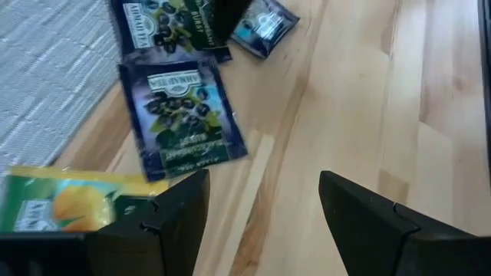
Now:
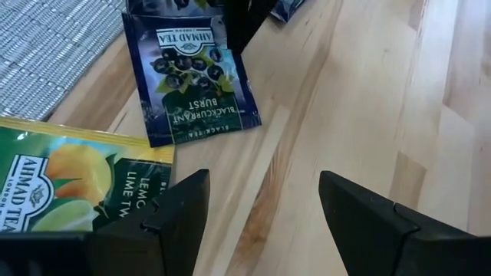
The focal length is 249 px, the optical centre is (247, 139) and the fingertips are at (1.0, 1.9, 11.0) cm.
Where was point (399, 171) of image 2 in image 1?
[381, 187]
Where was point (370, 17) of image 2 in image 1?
[344, 46]
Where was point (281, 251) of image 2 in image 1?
[274, 270]
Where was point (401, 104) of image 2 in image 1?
[380, 122]
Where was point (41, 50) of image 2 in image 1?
[45, 102]
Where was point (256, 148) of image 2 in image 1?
[245, 175]
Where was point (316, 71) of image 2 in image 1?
[297, 101]
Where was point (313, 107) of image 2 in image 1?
[296, 134]
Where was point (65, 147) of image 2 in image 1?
[69, 189]
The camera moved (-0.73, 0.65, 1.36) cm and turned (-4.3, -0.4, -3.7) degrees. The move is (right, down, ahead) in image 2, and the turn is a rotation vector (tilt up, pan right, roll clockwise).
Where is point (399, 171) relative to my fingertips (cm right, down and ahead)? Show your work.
Same point in image 1: (381, 187)
Lens distortion: small
With the camera's turn undone = (381, 187) rotated by (4.3, 0.4, 3.7) degrees = (379, 176)
Parallax in x = 379 - 399 = -20 px
Pixels from centre = 379 - 247 = 132 px
Depth = (focal length * move right - pixels from centre * move ahead) / parallax = (249 * (-0.73) - 132 * 1.36) / (-20) = (-181.77 - 179.52) / (-20) = -361.29 / (-20) = 18.1 cm
Right of the camera = (x - centre x) * depth / focal length = (399 - 247) * 18.1 / 249 = 11.0 cm
Down from the camera = (y - centre y) * depth / focal length = (171 - 139) * 18.1 / 249 = 2.3 cm
From the fingertips = (right, down, depth) - fingertips = (11.0, 2.3, 18.1) - (1.0, 1.9, 11.0) = (10.0, 0.4, 7.1) cm
Would the fingertips close on that exact spot? no
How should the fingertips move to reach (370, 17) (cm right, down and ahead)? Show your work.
Same point in image 1: (344, 46)
Lens distortion: small, but the point shifts too little to triangulate reliably
Depth: about 21.7 cm
Right of the camera: about 10.9 cm
Down from the camera: about -10.8 cm
From the fingertips = (right, down, depth) - fingertips = (10.9, -10.8, 21.7) - (1.0, 1.9, 11.0) = (9.9, -12.7, 10.7) cm
Would the fingertips close on that exact spot? no
